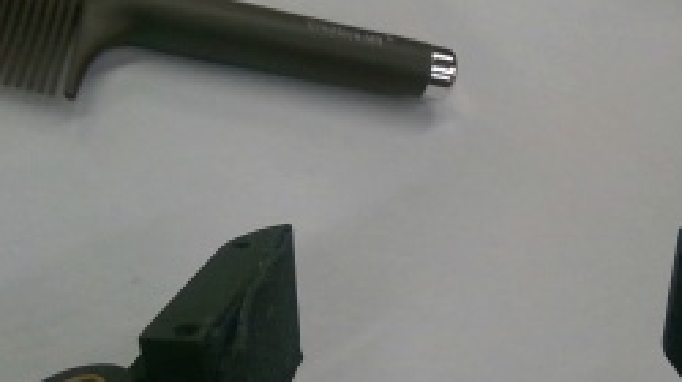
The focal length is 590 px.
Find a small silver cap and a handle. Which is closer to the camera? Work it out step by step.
Small silver cap: pixel (446, 64), depth ≈ 20.5 cm
Handle: pixel (156, 17), depth ≈ 17.5 cm
Comparison: 17.5 < 20.5
Closer: handle
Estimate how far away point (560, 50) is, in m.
0.27
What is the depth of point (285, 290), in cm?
9.5
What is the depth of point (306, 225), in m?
0.18
